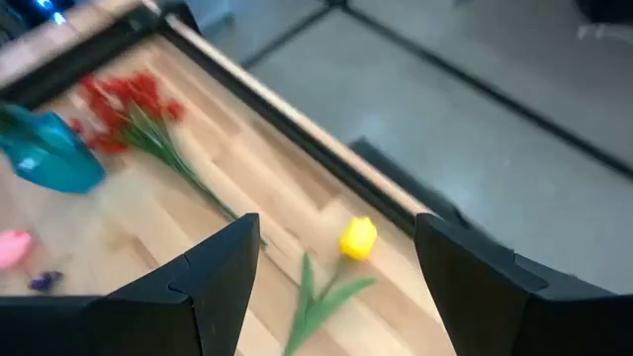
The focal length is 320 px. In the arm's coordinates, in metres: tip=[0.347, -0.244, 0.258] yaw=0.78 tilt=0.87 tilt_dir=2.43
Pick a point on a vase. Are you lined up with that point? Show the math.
Vase: pixel (53, 161)
Spot straight below the gripper: (348, 312)
Error right in the picture ≈ -0.333 m
Error up in the picture ≈ 0.152 m
Picture right, in the arm's axes = (cos(yaw), sin(yaw)) = (cos(0.78), sin(0.78)) = (0.711, 0.703)
Picture up, in the arm's axes = (-sin(yaw), cos(yaw)) = (-0.703, 0.711)
Move = error right × picture right + error up × picture up = -0.333 × (0.711, 0.703) + 0.152 × (-0.703, 0.711) = (-0.344, -0.126) m
Goal = tip + move = (0.347, -0.244) + (-0.344, -0.126) = (0.003, -0.370) m
Distance to move = √((-0.344)² + (-0.126)²) = 0.366 m
Lined up (within 0.02 m)? 0.366 ≥ 0.02, so no
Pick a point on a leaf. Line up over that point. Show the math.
Leaf: pixel (307, 291)
Spot straight below the gripper: (348, 312)
Error right in the picture ≈ -0.044 m
Error up in the picture ≈ 0.021 m
Picture right, in the arm's axes = (cos(yaw), sin(yaw)) = (cos(0.78), sin(0.78)) = (0.711, 0.703)
Picture up, in the arm's axes = (-sin(yaw), cos(yaw)) = (-0.703, 0.711)
Move = error right × picture right + error up × picture up = -0.044 × (0.711, 0.703) + 0.021 × (-0.703, 0.711) = (-0.046, -0.016) m
Goal = tip + move = (0.347, -0.244) + (-0.046, -0.016) = (0.301, -0.260) m
Distance to move = √((-0.046)² + (-0.016)²) = 0.049 m
Lined up before the move (within 0.02 m)? 0.049 ≥ 0.02, so no
